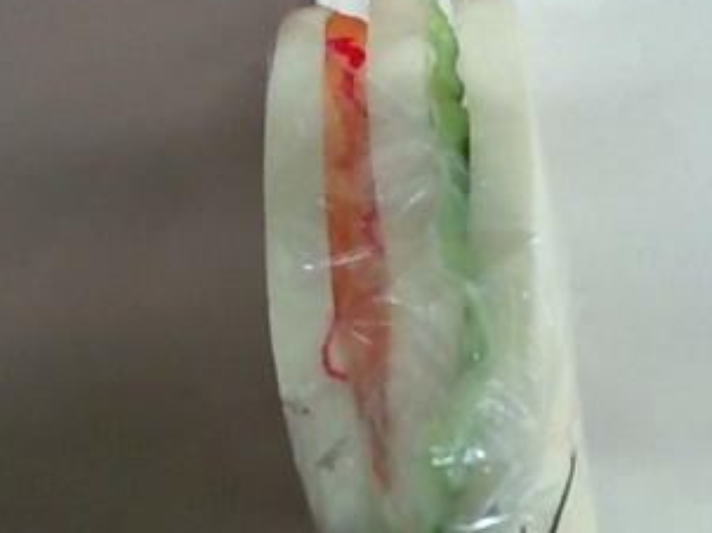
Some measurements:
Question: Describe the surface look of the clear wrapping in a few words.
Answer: Shiny, with creases and wrinkles

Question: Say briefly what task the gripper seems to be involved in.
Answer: Handling a wrapped sandwich

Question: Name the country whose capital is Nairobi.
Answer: Kenya

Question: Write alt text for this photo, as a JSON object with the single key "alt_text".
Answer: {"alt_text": "Close-up of a sandwich in clear plastic wrap, with white bread and layers of red-orange and green filling."}

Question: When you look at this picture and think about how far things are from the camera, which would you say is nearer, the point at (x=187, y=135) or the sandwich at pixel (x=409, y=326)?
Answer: the sandwich at pixel (x=409, y=326)

